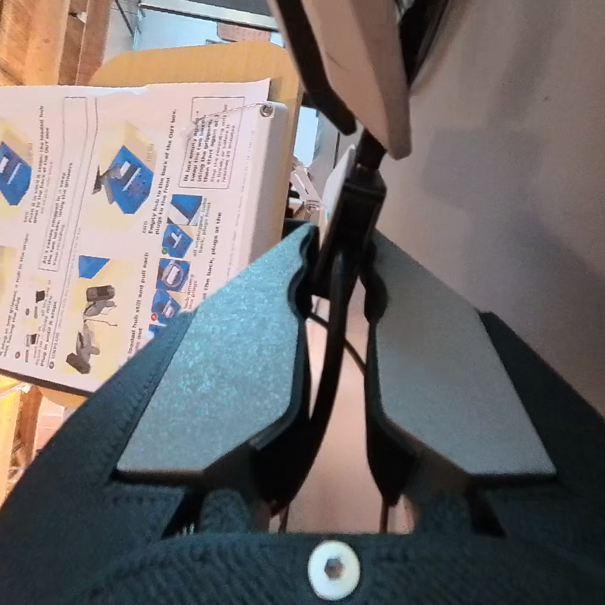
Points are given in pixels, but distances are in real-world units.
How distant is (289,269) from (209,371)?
0.036m

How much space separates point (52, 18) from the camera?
4.757 meters

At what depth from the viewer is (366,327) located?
0.311 meters

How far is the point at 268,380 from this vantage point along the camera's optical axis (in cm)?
8.1

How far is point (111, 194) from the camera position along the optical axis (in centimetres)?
41.2

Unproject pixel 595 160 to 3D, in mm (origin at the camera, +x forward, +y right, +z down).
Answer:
(110, 82, -40)

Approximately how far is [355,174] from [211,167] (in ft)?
0.949

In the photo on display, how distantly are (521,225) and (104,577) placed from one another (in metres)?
0.143

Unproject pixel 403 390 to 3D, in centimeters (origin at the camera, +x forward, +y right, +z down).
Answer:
(7.7, 1.9, 1.5)

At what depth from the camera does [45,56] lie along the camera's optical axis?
4788mm

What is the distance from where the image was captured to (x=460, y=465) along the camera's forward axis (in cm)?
6.5

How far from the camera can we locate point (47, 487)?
2.67 inches

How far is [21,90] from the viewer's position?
1.477ft

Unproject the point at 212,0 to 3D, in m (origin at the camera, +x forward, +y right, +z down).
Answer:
(0.793, -0.165, -0.576)

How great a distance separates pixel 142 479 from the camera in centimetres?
6.8
